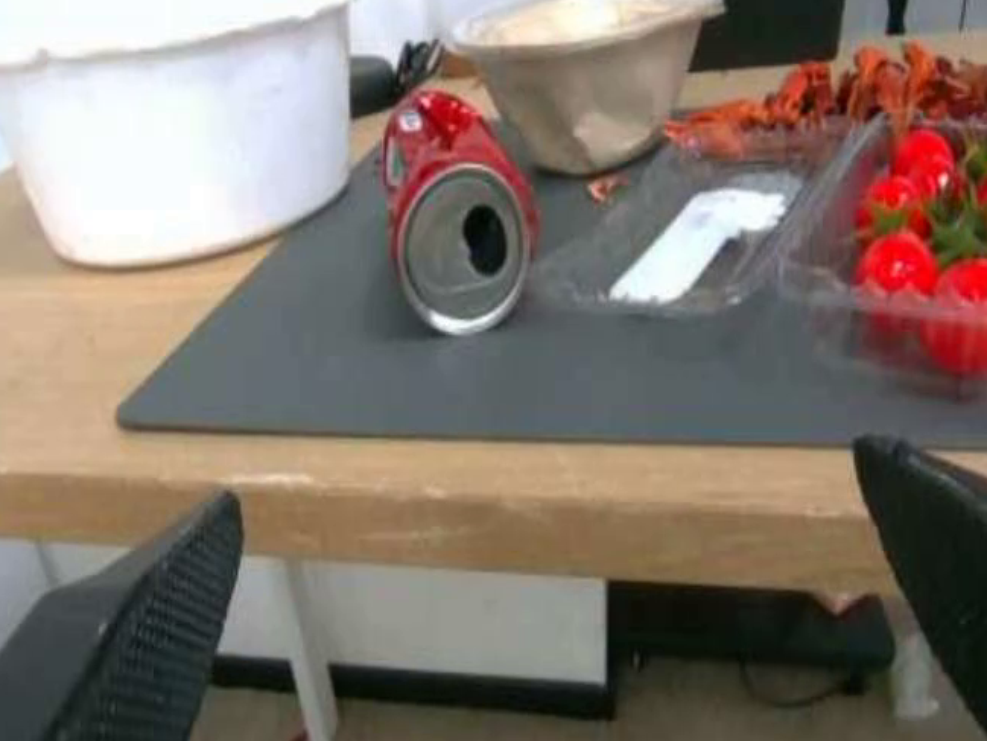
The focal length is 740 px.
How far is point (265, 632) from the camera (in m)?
1.240
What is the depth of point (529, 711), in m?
1.179
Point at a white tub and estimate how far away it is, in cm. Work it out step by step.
Pixel: (175, 140)
Opposite edges: (17, 169), (348, 94)
Size in the image = √((348 − 17)² + (169 − 94)²) = 339 px
Physical size ≈ 18.6 cm
Distance = focal length × physical size / size in the image = 740 × 18.6 / 339 = 40.6 cm
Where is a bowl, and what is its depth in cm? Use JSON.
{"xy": [581, 69], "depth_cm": 40.8}
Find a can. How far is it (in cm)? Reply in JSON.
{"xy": [460, 198], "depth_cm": 28.9}
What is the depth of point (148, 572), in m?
0.092
